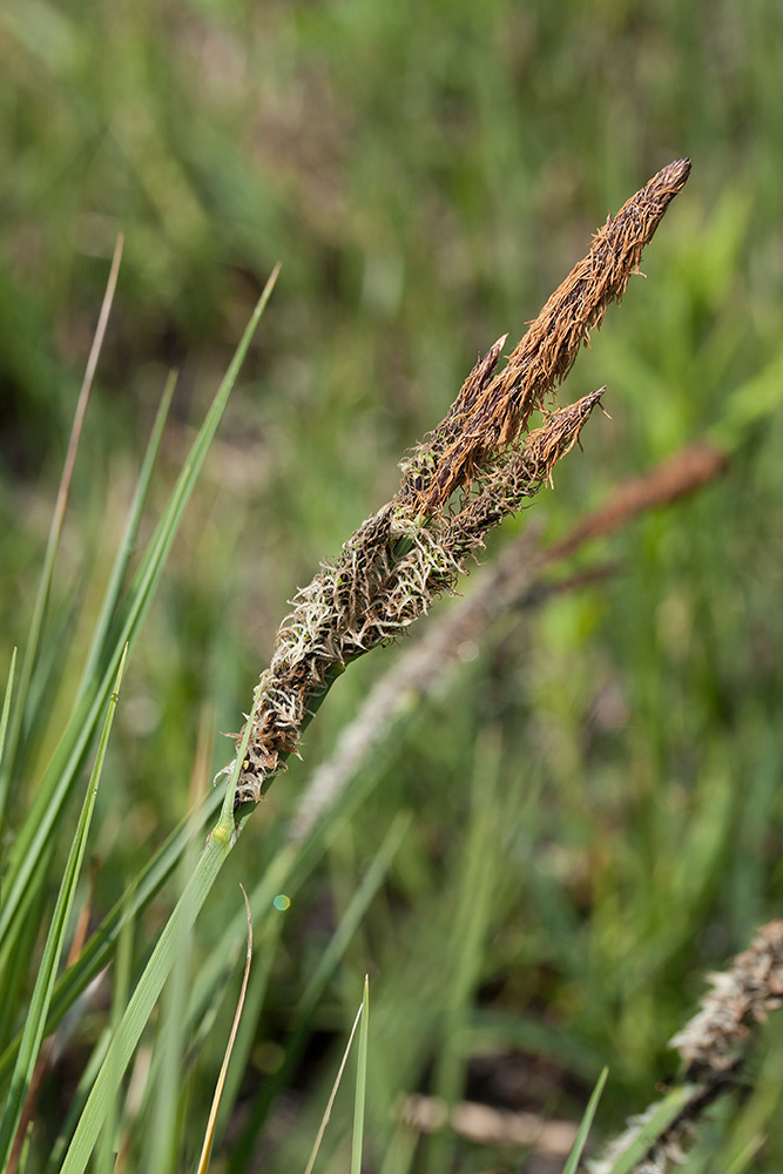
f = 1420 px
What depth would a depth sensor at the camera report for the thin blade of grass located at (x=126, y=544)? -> About 148mm.
